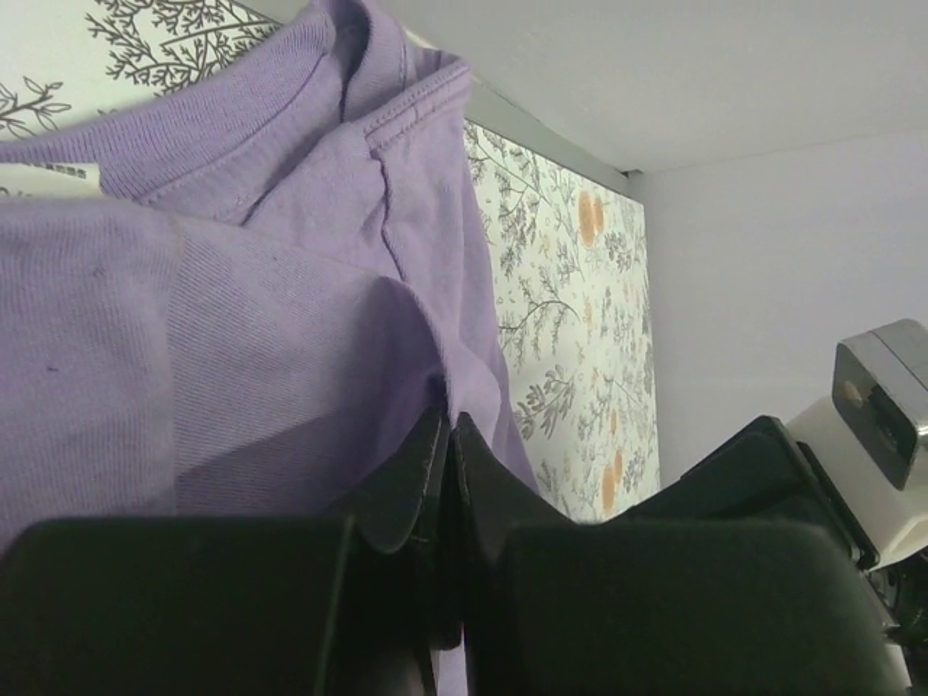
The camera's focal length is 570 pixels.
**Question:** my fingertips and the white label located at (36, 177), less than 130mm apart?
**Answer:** Yep

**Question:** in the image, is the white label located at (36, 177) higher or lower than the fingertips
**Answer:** Higher

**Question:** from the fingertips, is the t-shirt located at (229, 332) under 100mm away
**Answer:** Yep

